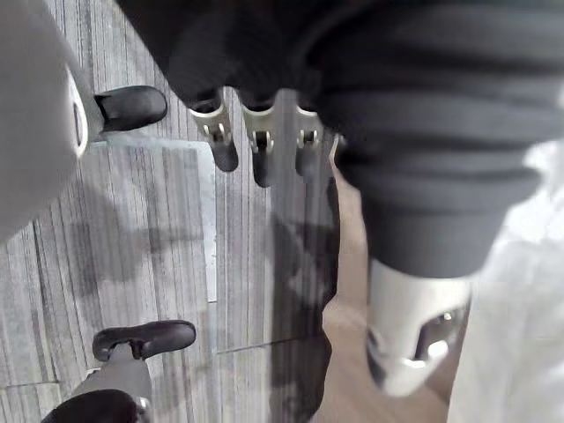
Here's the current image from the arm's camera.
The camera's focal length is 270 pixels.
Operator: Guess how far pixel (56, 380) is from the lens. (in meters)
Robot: 0.518 meters, roughly.
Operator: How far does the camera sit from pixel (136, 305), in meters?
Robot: It's roughly 0.556 meters from the lens.
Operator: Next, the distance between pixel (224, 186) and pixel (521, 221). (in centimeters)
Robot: It's about 51.6 centimeters.
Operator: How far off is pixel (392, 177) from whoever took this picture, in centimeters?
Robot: I'd say 6.1 centimeters.
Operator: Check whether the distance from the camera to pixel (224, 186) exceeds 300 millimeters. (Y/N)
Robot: Y.
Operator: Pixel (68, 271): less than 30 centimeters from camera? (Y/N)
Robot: N.
